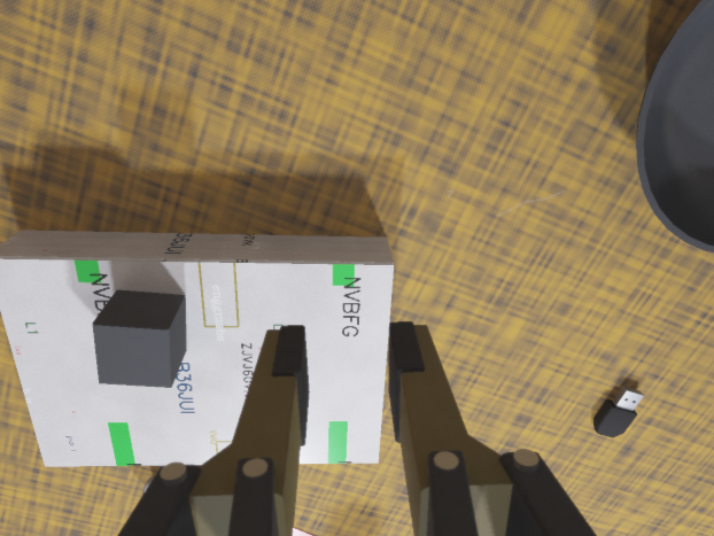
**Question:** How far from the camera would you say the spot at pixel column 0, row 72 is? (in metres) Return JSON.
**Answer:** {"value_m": 0.225}

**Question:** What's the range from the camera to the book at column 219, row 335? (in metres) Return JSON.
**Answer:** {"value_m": 0.248}

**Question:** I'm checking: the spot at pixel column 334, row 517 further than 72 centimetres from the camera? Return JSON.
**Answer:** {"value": false}

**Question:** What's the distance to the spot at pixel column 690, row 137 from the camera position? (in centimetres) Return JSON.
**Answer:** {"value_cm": 24.7}

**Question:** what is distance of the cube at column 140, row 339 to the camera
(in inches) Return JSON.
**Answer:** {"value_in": 8.4}

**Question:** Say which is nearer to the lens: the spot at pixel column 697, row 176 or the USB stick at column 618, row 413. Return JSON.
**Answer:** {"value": "spot at pixel column 697, row 176"}

